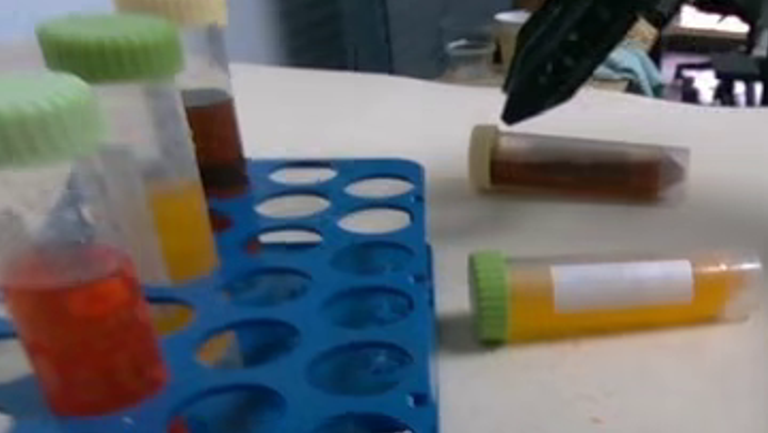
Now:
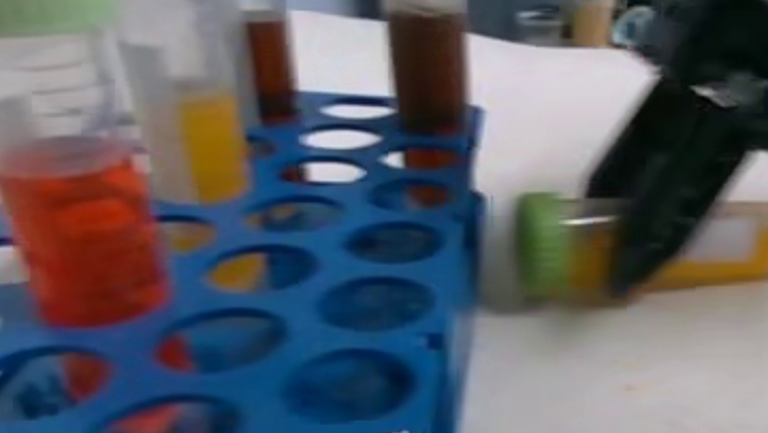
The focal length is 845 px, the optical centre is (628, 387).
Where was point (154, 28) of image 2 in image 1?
[125, 129]
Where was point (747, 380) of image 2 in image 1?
[703, 406]
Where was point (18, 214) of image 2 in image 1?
[23, 320]
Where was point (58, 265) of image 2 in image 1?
[65, 361]
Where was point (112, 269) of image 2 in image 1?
[114, 360]
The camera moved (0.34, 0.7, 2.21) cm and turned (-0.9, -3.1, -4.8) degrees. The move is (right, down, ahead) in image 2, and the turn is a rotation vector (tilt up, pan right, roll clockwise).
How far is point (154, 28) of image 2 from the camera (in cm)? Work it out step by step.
Same point in image 1: (125, 129)
Lens distortion: too large to triangulate
Depth: about 22.6 cm
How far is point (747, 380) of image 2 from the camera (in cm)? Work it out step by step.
Same point in image 1: (703, 406)
Lens distortion: small
Corrected for the turn = (703, 406) rotated by (0.9, 3.1, 4.8) degrees = (748, 401)
Shift in y = 401 - 380 = 21 px
Pixels from centre = 401 - 387 = 14 px
Depth = (focal length * move down - pixels from centre * move ahead) / shift = (845 * 0.7 - 14 * 2.21) / 21 = (591.5 - 30.94) / 21 = 560.56 / 21 = 26.7 cm
